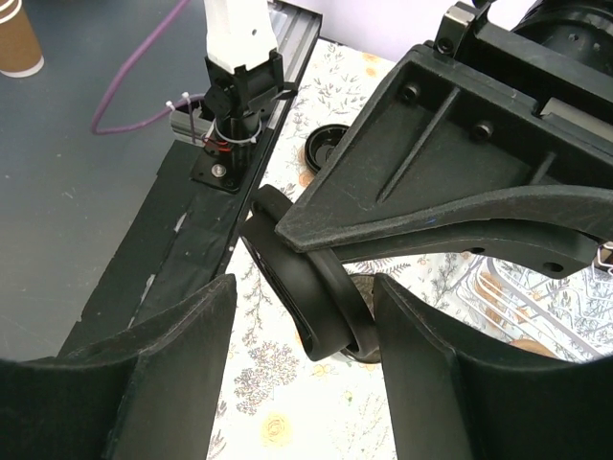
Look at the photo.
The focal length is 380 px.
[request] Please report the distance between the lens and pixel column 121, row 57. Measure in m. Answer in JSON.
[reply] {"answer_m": 0.587}
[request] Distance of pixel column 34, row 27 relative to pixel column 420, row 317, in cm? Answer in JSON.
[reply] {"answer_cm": 75.3}
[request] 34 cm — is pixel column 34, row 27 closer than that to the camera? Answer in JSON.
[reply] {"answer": false}
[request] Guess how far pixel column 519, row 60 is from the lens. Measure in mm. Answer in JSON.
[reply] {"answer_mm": 127}
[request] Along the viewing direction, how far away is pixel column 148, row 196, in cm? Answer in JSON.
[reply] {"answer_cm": 49.1}
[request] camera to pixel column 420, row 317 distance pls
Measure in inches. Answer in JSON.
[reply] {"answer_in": 3.8}
